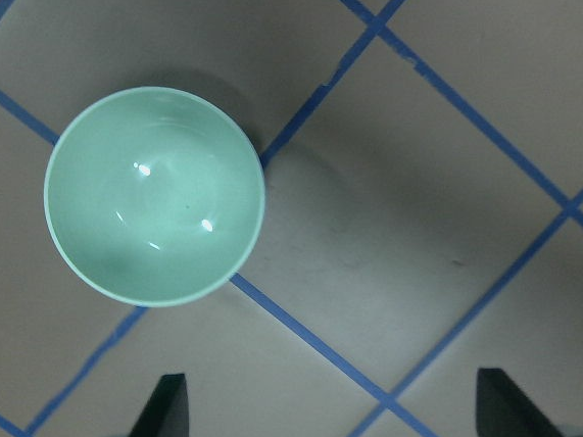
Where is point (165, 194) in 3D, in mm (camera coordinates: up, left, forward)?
(20, 105, 397)

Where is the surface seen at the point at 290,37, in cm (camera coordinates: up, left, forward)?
(15.0, 0.1, 39.0)

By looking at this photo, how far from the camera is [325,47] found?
1.290ft

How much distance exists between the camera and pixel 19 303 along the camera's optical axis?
1.363ft

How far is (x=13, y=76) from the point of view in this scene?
1.260 feet

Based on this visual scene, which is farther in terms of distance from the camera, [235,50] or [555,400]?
[555,400]

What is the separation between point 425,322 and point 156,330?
24.5 centimetres

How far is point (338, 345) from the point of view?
1.440ft

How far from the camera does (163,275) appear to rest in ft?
1.20

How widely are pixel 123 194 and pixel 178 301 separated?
4.24 inches

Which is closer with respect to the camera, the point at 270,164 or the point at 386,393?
the point at 270,164

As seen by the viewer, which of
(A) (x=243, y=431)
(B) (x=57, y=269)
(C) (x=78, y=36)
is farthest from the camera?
(A) (x=243, y=431)

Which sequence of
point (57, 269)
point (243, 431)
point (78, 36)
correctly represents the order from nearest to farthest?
point (78, 36) < point (57, 269) < point (243, 431)

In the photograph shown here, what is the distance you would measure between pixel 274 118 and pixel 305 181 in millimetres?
60

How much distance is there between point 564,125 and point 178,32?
1.118 feet

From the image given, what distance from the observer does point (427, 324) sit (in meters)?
0.44

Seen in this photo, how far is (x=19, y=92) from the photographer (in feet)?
1.27

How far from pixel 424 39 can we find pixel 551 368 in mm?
327

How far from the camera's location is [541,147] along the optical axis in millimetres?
417

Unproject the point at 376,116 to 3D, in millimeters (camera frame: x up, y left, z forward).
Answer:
(87, -73, 405)

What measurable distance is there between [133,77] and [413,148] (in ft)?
0.80

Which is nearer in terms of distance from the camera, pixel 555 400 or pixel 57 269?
pixel 57 269

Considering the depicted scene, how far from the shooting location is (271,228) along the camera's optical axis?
417mm
